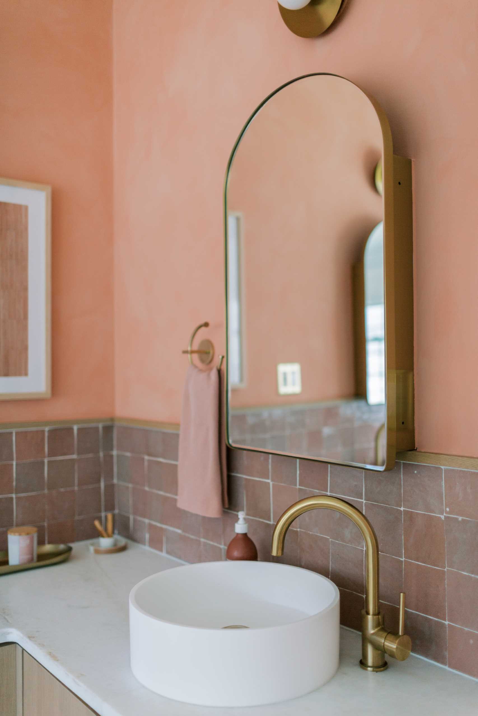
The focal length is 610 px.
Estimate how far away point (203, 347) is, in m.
1.649
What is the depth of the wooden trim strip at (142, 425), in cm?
188.8
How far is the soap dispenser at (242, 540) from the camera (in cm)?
136.4
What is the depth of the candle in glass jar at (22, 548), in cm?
170.9
